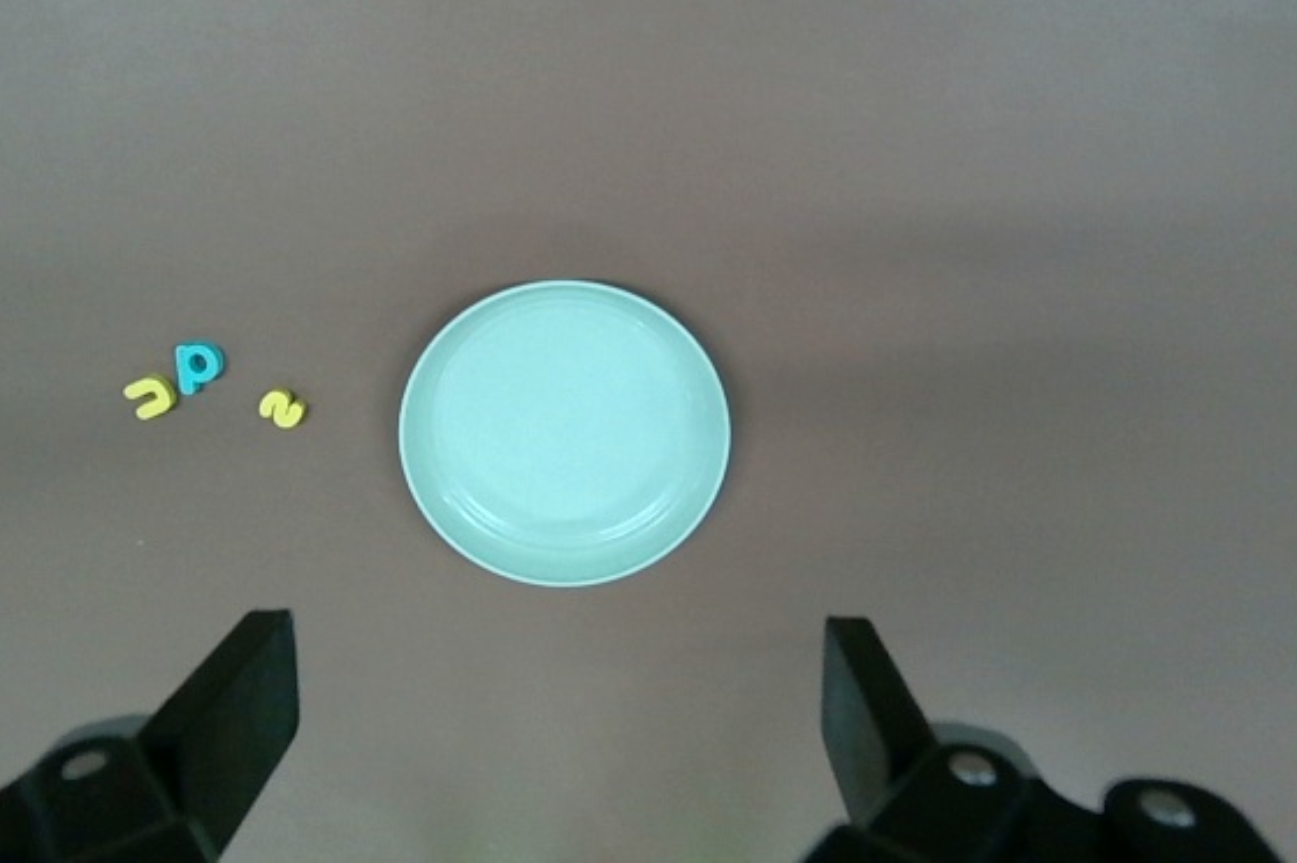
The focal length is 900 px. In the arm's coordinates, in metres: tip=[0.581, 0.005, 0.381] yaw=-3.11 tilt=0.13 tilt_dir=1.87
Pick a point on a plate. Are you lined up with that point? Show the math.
Plate: at (562, 411)
Going straight down, the gripper lands at: (580, 259)
Offset right in the image ≈ -0.014 m
Offset up in the image ≈ -0.096 m
Image right, in the arm's axes = (cos(yaw), sin(yaw)) = (cos(-3.11), sin(-3.11)) = (-1.000, -0.032)
Image up, in the arm's axes = (-sin(yaw), cos(yaw)) = (0.032, -1.000)
Move = offset right * image right + offset up * image up = -0.014 * (-1.000, -0.032) + (-0.096) * (0.032, -1.000) = (0.011, 0.096) m
Goal = tip + move = (0.581, 0.005) + (0.011, 0.096) = (0.592, 0.101) m
Length of the move = sqrt(0.011^2 + 0.096^2) = 0.097 m
Lined up (within 0.02 m)? 0.097 >= 0.02, so no
